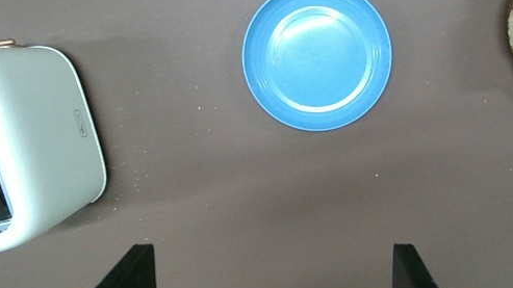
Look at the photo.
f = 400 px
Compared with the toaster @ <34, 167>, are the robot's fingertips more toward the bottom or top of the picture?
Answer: bottom
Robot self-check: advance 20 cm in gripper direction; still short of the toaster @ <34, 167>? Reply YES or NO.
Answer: YES
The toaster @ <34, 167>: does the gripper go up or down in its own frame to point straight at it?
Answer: down
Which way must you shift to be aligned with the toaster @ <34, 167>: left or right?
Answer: left
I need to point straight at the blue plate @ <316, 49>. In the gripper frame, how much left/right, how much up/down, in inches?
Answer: 1.2 in to the right; 3.8 in up
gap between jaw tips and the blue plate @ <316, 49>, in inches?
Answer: approx. 16.0 in
